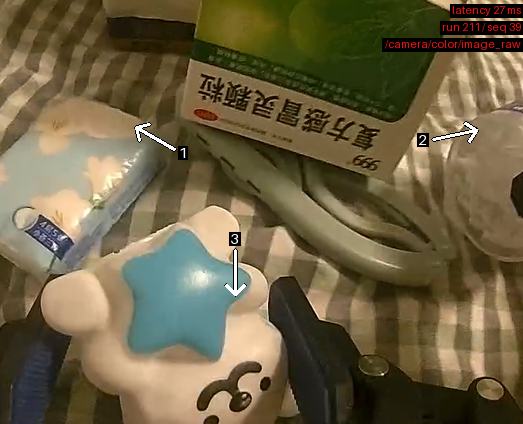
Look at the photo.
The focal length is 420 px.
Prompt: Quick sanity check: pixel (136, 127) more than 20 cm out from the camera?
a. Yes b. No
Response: b. No

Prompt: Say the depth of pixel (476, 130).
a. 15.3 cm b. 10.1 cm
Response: a. 15.3 cm

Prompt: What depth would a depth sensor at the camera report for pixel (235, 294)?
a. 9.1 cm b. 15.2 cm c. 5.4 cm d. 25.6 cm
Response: a. 9.1 cm

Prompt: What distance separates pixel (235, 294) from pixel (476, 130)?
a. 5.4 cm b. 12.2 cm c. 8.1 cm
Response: b. 12.2 cm

